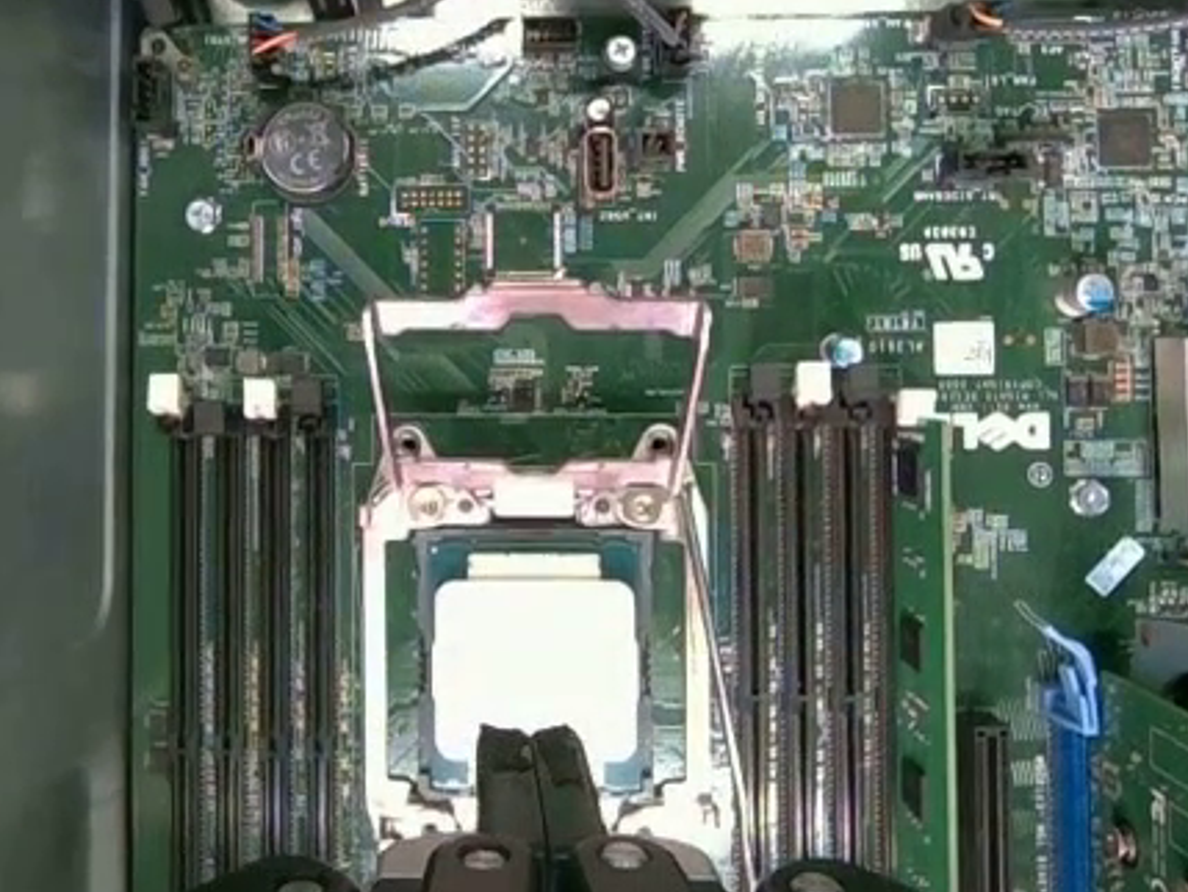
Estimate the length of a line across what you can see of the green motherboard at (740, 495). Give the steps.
Actual size ~ 18.8 cm
Edges: (740, 20), (740, 879)
Size in pixels = 879 - 20 = 859 px
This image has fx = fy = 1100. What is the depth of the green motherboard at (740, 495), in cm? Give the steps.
Distance from the camera = focal length * actual size / size in pixels = 1100 * 18.8 / 859 = 24.1 cm
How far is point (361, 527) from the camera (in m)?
0.241
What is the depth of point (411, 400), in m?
0.245
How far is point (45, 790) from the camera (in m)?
0.212
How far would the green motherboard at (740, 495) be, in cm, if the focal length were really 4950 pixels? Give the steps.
Distance from the camera = focal length * actual size / size in pixels = 4950 * 18.8 / 859 = 108.3 cm
